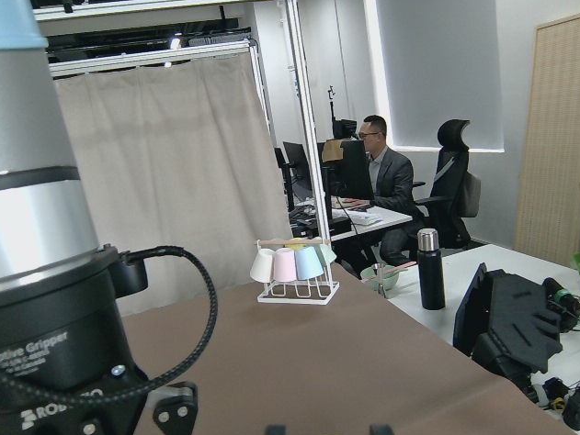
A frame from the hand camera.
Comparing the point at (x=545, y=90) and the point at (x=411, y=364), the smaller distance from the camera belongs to the point at (x=411, y=364).
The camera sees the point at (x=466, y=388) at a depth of 0.781 m.
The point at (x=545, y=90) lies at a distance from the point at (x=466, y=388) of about 2.387 m.
